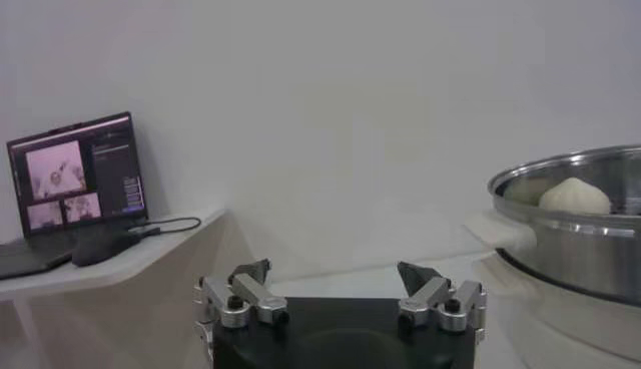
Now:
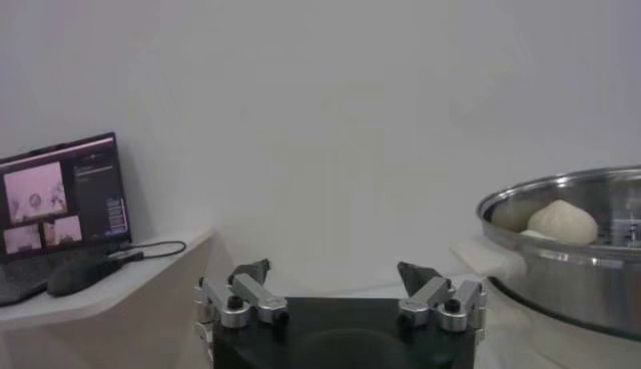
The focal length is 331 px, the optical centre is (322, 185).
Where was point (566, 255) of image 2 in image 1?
[577, 225]
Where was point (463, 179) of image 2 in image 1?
[475, 159]
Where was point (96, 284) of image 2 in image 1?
[117, 255]
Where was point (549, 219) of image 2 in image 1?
[562, 195]
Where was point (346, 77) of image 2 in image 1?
[358, 56]
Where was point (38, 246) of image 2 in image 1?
[60, 221]
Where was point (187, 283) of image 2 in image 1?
[202, 259]
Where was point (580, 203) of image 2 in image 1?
[594, 180]
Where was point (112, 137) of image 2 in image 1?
[128, 117]
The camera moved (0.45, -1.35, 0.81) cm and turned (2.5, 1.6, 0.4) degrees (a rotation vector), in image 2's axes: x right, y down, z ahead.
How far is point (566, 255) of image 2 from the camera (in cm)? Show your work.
Match in image 1: (577, 225)
Lens distortion: small
With the camera's turn undone = (577, 225) rotated by (-2.5, -1.6, -0.4) degrees = (564, 237)
Shift in y = 237 - 255 = -18 px
Pixels from centre = 237 - 185 = 52 px
Depth = (focal length * move down - pixels from centre * move ahead) / shift = (331 * (-1.35) - 52 * 0.81) / (-18) = (-446.85 - 42.12) / (-18) = -488.97 / (-18) = 27.2 cm
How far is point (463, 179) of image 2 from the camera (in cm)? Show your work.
Match in image 1: (475, 159)
Lens distortion: small
With the camera's turn undone = (475, 159) rotated by (-2.5, -1.6, -0.4) degrees = (463, 173)
Shift in y = 173 - 179 = -6 px, too small to triangulate
Depth by eye ~ 66.9 cm
